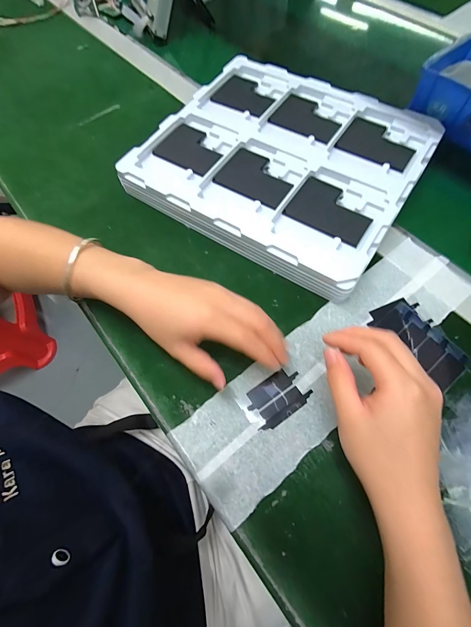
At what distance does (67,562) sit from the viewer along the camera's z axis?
194 mm

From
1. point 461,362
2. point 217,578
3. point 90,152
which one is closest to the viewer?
point 461,362

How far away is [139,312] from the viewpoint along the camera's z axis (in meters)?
0.226

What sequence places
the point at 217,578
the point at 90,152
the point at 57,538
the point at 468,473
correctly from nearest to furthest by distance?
the point at 57,538 → the point at 468,473 → the point at 217,578 → the point at 90,152

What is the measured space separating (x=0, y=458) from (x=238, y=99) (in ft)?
1.724

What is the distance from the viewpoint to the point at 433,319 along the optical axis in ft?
0.946

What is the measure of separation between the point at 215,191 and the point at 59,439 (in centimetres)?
30.8

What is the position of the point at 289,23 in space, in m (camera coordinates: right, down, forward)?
(0.139, -0.746, 0.720)

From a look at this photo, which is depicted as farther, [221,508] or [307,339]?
[307,339]

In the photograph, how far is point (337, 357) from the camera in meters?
0.212

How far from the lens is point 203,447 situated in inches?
9.81

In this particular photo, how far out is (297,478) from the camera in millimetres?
237

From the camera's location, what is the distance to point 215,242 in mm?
338

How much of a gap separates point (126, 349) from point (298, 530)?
0.224m

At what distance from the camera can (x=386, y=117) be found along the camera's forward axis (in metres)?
0.367

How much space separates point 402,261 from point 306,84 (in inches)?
11.57

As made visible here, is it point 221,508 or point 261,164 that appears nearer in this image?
point 221,508

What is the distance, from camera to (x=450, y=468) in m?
0.233

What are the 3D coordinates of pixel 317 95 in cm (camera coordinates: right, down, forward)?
(11.5, -30.7, 39.5)

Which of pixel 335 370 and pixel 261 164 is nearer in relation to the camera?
pixel 335 370

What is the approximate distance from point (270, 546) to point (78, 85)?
70.6cm

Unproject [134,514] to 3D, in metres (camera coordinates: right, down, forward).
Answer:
(-0.097, 0.192, 0.268)

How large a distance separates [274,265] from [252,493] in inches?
8.59
